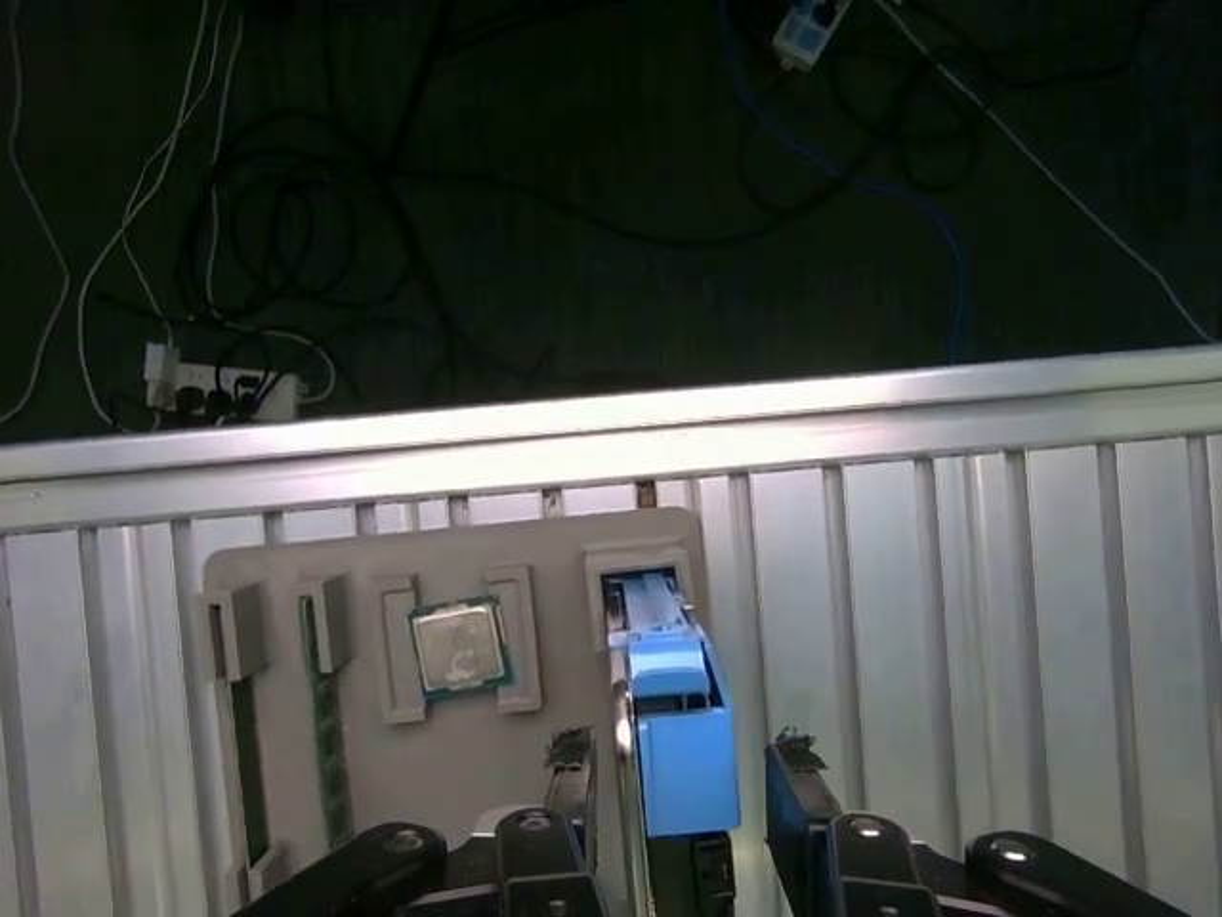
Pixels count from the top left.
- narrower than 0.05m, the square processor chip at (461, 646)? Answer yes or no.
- yes
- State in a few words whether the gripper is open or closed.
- It is open
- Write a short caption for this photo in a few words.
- Gripper over computer parts
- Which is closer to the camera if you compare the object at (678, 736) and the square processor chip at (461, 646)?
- the object at (678, 736)
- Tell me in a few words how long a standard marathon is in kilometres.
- About 42.2 kilometres
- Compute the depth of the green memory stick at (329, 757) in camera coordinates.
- roughly 0.297m
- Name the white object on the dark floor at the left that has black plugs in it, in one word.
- Powerstrip
